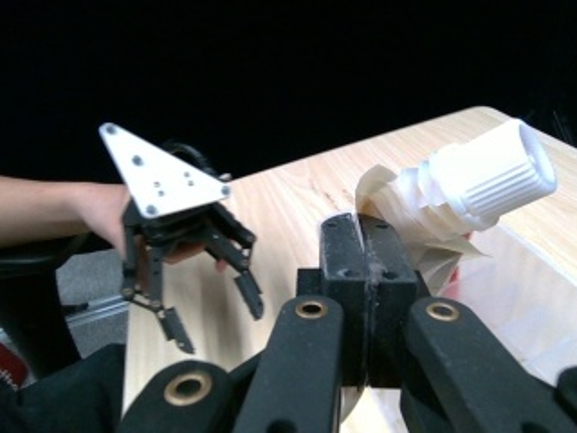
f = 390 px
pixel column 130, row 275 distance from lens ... 0.305 m.
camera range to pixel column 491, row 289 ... 0.316 m.
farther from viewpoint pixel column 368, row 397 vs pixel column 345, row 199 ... Pixel column 345, row 199.
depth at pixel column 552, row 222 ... 0.410 m.
